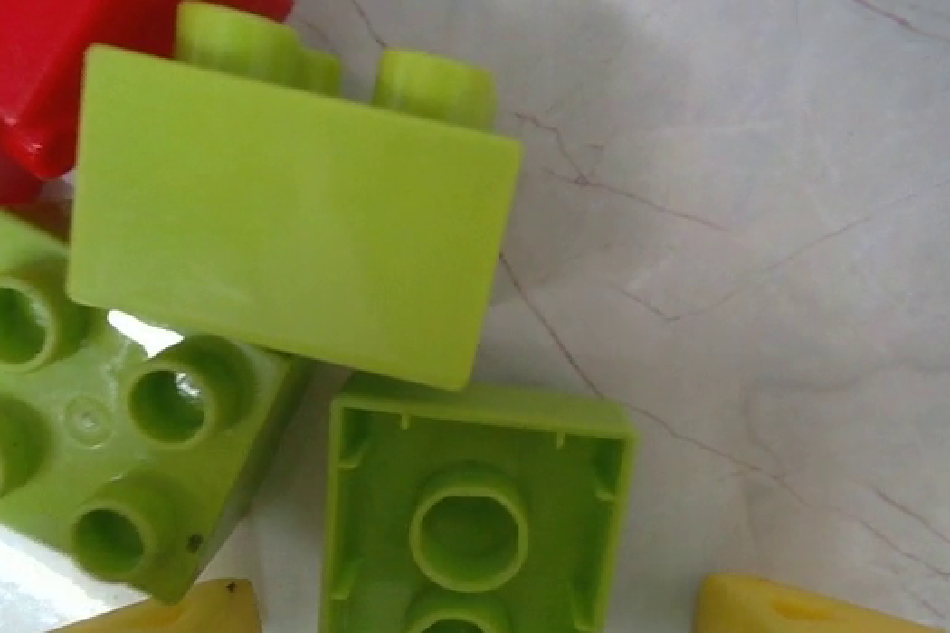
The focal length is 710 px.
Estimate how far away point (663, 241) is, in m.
0.08
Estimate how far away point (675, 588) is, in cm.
9.2
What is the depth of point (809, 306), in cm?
8.2
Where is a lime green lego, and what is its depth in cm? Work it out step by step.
Pixel: (480, 498)
Edge pixels: (325, 575), (609, 592)
Size in the image = √((609 - 325)² + (592 - 575)²) = 285 px
True size ≈ 3.1 cm
Depth = focal length · true size / size in the image = 710 · 3.1 / 285 = 7.7 cm
